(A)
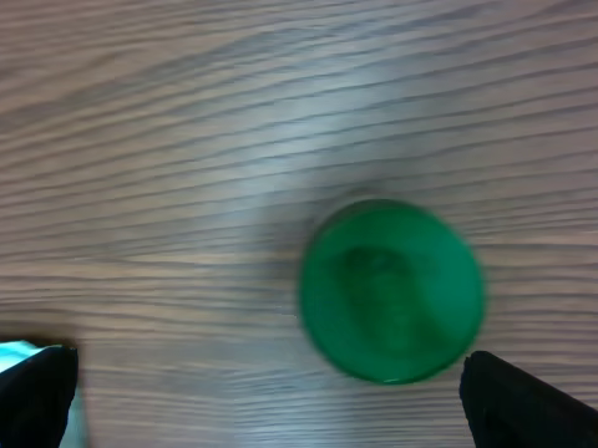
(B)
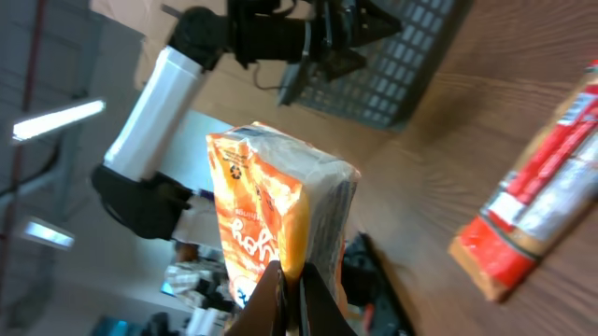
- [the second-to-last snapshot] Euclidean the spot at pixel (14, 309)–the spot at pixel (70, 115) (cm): 13.2
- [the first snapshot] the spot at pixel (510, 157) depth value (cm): 21.4
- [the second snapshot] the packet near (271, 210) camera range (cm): 9.5
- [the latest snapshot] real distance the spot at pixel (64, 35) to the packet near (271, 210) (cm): 371.9
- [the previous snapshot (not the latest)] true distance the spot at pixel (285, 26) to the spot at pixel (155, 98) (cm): 8.2
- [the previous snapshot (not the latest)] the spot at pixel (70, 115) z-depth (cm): 22.8
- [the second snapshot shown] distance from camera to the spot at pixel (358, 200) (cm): 75.0
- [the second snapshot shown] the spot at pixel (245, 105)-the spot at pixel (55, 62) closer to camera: spot at pixel (245, 105)
